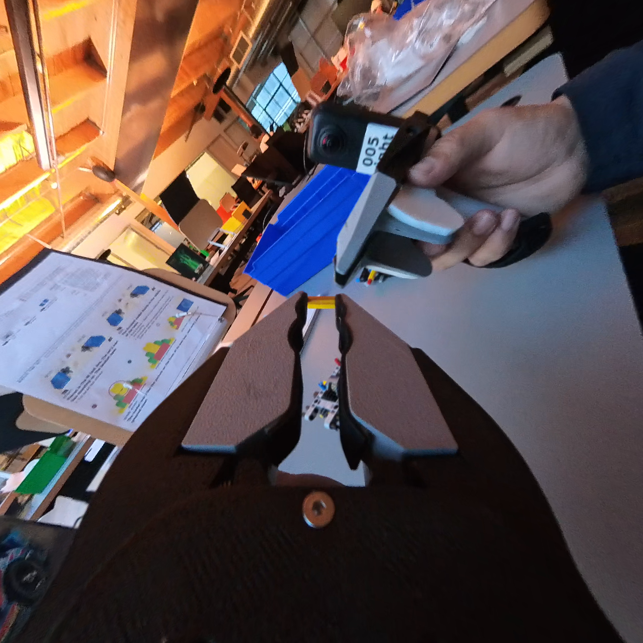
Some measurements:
Question: Where along the depth axis is pixel column 208, row 573, counting from the camera, in centimetres? Answer in a sentence.
Answer: Along the camera's viewing axis, pixel column 208, row 573 is 4.2 centimetres out.

Question: Need the camera-distance difference: pixel column 107, row 416 minus pixel column 559, row 157. Answer in centimetres. Answer in a sentence.
Answer: Compared with pixel column 559, row 157, pixel column 107, row 416 is farther from the lens by 27.4 centimetres.

Question: What distance is pixel column 72, row 402 from the camera at, in centimetres? Answer in a sentence.
Answer: Looking through the camera, pixel column 72, row 402 is about 44.8 centimetres away.

Question: From pixel column 258, row 379, how far is pixel column 13, row 123, in centimetres? Answer in a sentence.
Answer: Measured in 3D, the distance from pixel column 258, row 379 to pixel column 13, row 123 is 565.0 centimetres.

Question: Estimate the distance that separates pixel column 72, row 402 and pixel column 559, row 157. Answer in centimetres. Answer in a sentence.
Answer: The Euclidean distance from pixel column 72, row 402 to pixel column 559, row 157 measures 67.5 centimetres.

Question: I'd like the distance from the camera to pixel column 235, row 212. Answer in centimetres. Answer in a sentence.
Answer: The distance between the lens and pixel column 235, row 212 is 235.1 centimetres.

Question: In this picture, how far from the camera is pixel column 258, row 379, in centimetres? Answer in a sentence.
Answer: The z-distance from the camera to pixel column 258, row 379 is 8.2 centimetres.

